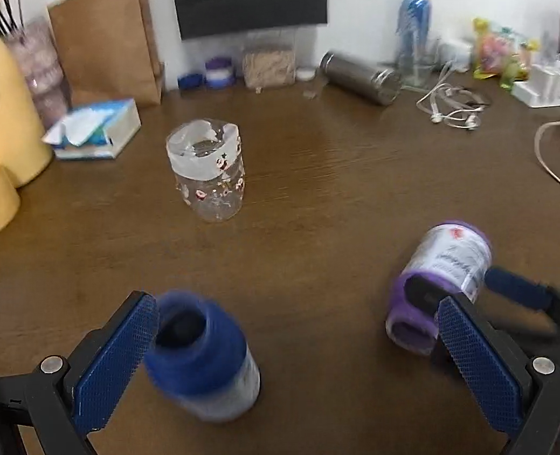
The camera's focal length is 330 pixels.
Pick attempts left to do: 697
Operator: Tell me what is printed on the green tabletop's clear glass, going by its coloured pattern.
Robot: The tabletop is brown, not green, and the clear glass on it has a red and white pattern.
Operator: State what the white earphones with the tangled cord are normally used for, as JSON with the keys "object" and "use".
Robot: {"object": "earphones", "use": "listening to audio"}
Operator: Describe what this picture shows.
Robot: A gripper with blue-padded fingers is held over a brown table with a patterned clear glass, a blue and white container, a purple and white container, and assorted items along the far edge.
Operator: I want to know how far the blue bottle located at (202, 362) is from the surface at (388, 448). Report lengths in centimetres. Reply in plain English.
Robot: The blue bottle located at (202, 362) and the surface at (388, 448) sit about 14.2 centimetres from each other.
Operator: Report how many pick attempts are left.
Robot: 697 pick attempts
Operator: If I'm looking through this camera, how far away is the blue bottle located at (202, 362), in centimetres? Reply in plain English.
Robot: From the viewpoint of this photo, the blue bottle located at (202, 362) is 15.3 centimetres away.
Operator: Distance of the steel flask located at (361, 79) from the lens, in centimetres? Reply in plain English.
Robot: The steel flask located at (361, 79) lies at roughly 49.5 centimetres from the camera.
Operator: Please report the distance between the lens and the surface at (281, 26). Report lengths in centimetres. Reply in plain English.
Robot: The camera's distance to the surface at (281, 26) comes out to 47.0 centimetres.
